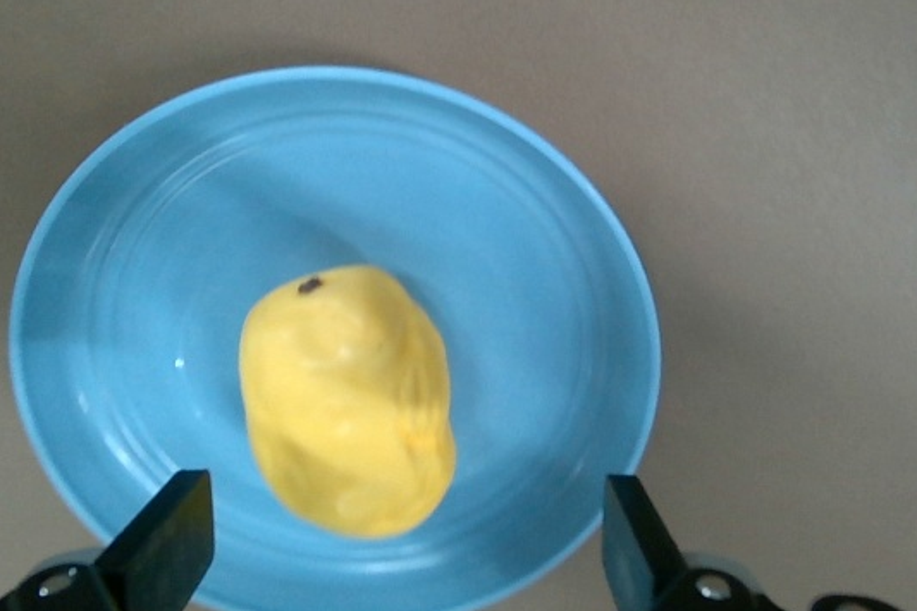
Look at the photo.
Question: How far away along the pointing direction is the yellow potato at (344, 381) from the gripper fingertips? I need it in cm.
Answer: Roughly 1.3 centimeters ahead of the tips.

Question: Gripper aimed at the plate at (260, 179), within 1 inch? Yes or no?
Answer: No.

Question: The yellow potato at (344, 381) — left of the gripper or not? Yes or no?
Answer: Yes.

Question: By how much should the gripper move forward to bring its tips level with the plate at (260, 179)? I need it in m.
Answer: 0.047 meters more.

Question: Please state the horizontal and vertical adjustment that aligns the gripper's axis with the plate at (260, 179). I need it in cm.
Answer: In the gripper's frame, pointing the fingers straight at the plate at (260, 179) calls for a shift of 4.9 centimeters to the left and 7.5 centimeters up.

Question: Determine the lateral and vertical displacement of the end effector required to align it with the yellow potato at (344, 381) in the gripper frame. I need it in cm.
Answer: The gripper should go 1.9 centimeters to the left and 2.4 centimeters up.

